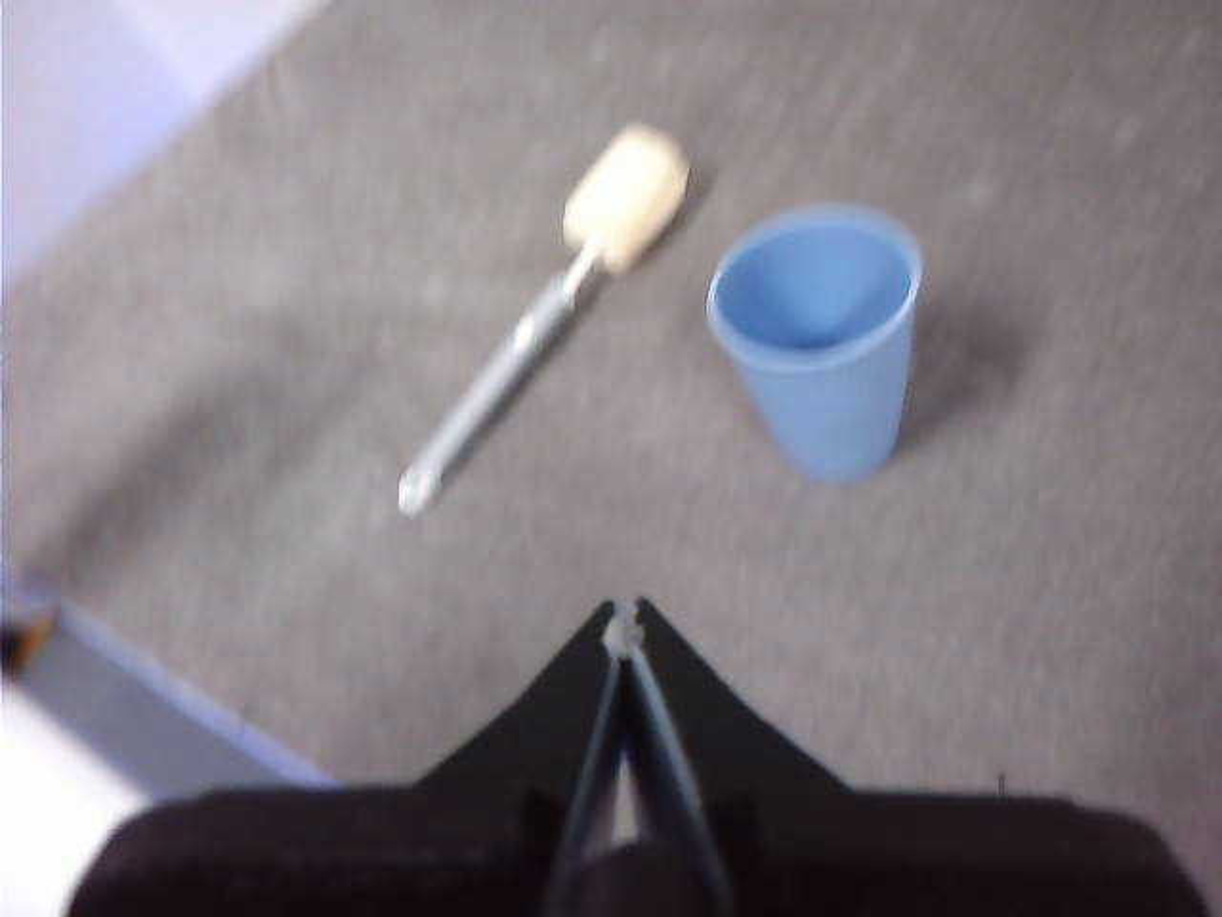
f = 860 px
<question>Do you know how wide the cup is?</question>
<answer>7.8cm</answer>
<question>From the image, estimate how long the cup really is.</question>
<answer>11.4cm</answer>
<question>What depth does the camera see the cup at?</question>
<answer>38.0cm</answer>
